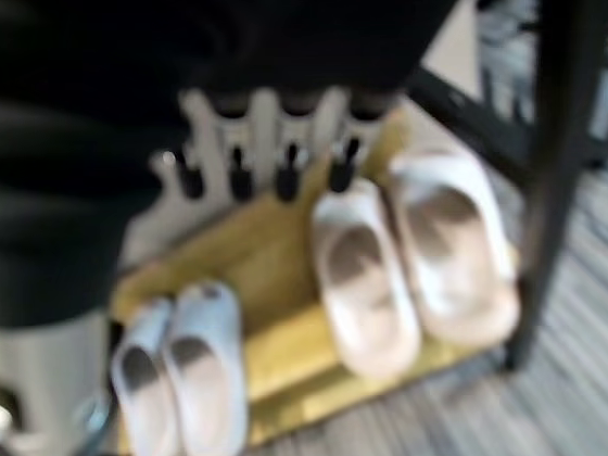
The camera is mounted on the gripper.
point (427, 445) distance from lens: 55 cm
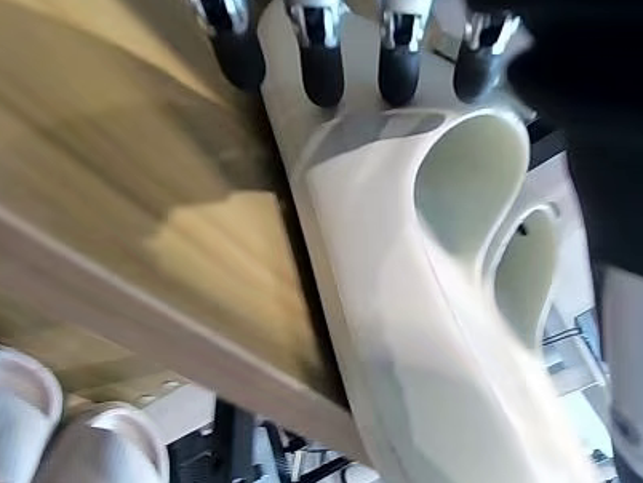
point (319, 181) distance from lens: 17 cm
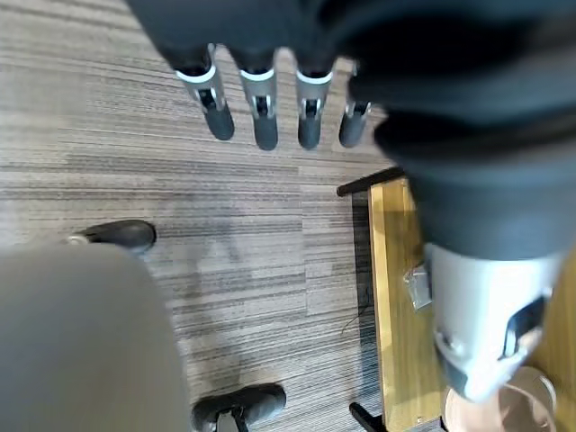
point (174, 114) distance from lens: 57 cm
